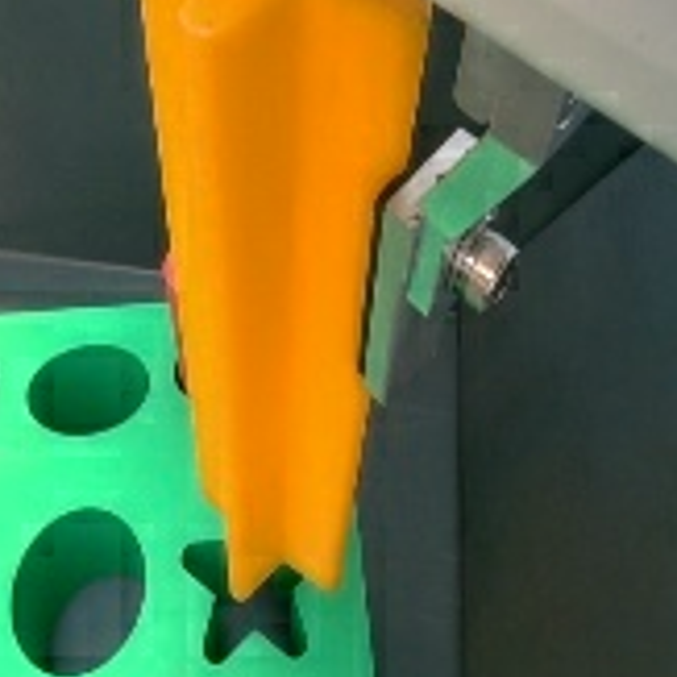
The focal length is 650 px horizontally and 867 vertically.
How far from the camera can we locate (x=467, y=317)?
375 millimetres

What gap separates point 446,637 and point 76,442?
17.7 cm

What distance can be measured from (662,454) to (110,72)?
287mm

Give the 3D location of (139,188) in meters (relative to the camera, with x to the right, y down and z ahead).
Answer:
(-0.113, -0.064, 0.362)

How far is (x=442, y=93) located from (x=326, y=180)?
8.61 inches

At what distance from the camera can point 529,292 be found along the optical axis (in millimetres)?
345

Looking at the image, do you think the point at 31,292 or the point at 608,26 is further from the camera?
the point at 31,292

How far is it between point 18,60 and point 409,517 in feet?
0.880

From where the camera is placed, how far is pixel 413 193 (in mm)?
119

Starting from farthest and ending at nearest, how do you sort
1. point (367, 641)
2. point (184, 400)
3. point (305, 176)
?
point (184, 400) → point (367, 641) → point (305, 176)

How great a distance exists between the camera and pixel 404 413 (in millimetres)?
349

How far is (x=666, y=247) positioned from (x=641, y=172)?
0.040 meters

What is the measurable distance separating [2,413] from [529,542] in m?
0.236

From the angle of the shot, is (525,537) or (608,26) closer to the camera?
(608,26)

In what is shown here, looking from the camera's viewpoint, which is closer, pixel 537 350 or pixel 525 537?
pixel 525 537

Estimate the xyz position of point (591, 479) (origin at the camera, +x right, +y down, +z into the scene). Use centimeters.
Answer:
(10.4, 4.4, 27.5)

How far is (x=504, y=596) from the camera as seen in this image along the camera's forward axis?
0.282m

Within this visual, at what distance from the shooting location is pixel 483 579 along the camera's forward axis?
29.4cm

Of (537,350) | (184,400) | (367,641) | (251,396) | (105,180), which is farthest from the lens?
(105,180)

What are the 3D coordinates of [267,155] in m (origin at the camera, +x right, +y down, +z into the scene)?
(-0.013, -0.025, 0.119)

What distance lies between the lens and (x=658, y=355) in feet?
0.899

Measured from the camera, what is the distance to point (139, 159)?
35.3 centimetres

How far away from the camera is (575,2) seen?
7.4 centimetres
